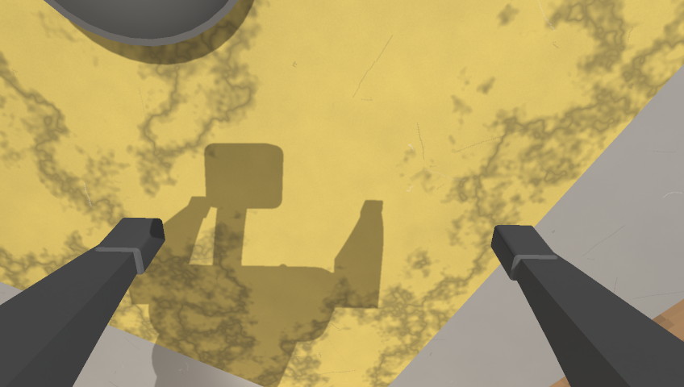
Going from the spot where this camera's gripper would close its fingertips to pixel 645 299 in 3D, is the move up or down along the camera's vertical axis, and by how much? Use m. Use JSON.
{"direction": "down", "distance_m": 0.063}

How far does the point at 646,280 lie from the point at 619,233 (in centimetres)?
4.8

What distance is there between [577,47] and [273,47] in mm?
158

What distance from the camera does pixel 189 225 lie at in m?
0.28

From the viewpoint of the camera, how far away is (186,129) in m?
0.25

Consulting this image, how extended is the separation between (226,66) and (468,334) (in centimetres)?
24.3

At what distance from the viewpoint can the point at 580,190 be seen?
26.8 cm

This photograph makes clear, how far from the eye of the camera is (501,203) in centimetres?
27.1

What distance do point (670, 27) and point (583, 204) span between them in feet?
0.34

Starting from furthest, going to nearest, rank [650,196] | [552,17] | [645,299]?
[645,299]
[650,196]
[552,17]

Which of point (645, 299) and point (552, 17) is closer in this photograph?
point (552, 17)

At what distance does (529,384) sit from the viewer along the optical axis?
0.34 m

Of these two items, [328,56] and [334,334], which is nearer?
[328,56]

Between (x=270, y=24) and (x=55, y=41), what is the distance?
0.368 ft

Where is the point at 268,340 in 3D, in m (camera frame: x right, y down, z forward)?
(-0.054, 0.107, 0.320)

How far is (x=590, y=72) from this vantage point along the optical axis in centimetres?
23.6

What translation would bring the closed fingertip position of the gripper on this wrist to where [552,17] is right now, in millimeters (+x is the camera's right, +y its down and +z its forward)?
(110, -99, 111)

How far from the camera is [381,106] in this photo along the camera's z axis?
0.800ft

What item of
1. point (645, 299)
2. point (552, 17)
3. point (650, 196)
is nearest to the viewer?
point (552, 17)

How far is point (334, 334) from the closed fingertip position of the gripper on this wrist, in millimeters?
224

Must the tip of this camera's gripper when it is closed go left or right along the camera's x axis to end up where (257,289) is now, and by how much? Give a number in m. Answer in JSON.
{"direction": "left", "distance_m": 0.054}

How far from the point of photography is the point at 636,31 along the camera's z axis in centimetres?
22.7

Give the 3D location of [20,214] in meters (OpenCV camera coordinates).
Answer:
(-0.199, 0.013, 0.273)

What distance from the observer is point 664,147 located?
0.26 meters

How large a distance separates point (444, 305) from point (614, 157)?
0.14 meters

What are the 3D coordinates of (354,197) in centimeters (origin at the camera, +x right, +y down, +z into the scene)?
(0.8, 0.3, 26.9)

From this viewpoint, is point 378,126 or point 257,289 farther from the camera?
point 257,289
